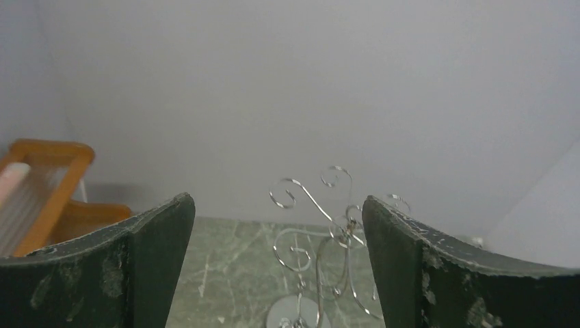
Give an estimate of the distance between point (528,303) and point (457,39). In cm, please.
63.6 centimetres.
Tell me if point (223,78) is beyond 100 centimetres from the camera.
Nope.
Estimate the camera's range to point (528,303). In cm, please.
5.0 centimetres.
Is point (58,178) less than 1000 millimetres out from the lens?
Yep.
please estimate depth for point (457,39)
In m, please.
0.556 metres.
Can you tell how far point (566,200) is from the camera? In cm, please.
75.5 centimetres.
